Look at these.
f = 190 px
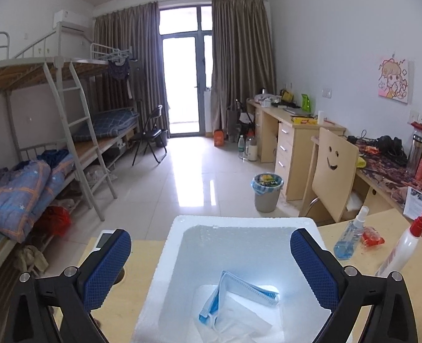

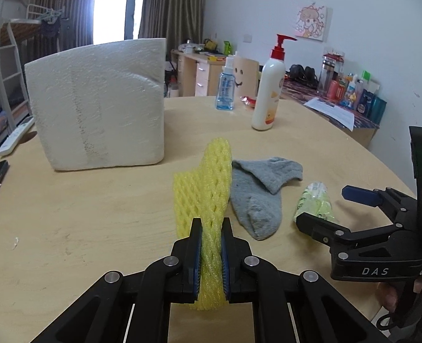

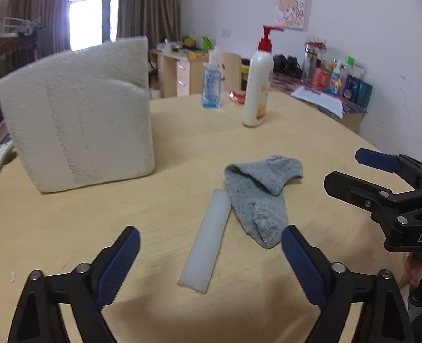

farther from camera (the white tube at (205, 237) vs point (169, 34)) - Point (169, 34).
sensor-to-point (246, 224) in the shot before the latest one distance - 0.2 m.
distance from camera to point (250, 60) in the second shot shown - 0.8 m.
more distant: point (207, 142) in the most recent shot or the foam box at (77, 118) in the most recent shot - Point (207, 142) in the most recent shot.
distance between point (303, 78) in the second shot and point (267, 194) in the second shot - 1.1 m.
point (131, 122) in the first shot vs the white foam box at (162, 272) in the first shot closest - The white foam box at (162, 272) in the first shot.
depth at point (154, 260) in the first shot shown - 0.4 m.
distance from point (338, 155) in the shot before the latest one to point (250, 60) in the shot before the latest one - 0.7 m.
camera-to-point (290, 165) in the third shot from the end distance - 1.6 m.
